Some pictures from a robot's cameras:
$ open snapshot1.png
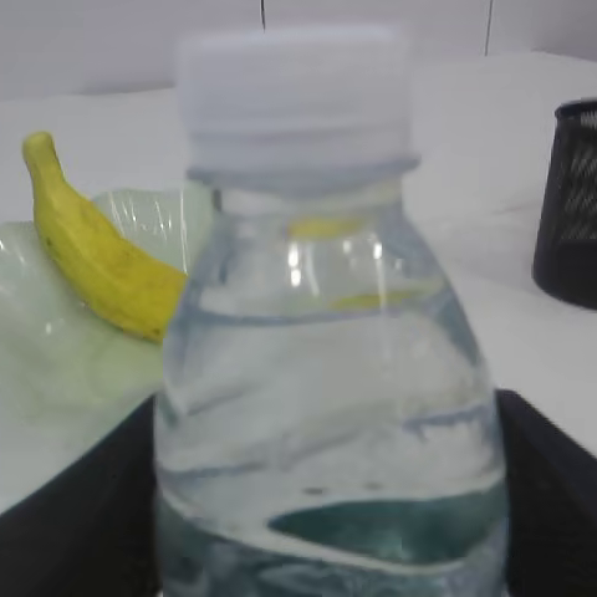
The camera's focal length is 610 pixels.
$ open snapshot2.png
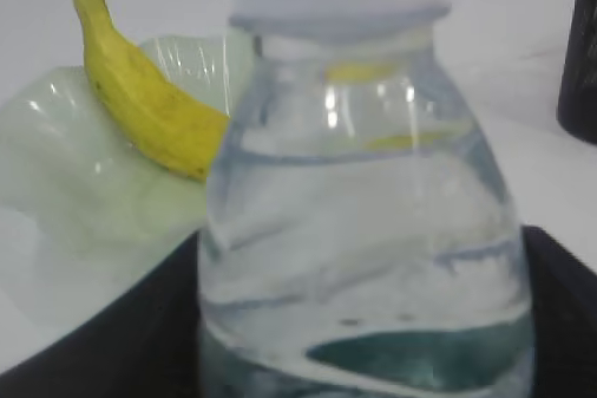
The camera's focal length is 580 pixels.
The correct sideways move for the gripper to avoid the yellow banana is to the right.
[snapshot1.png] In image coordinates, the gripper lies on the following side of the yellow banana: right.
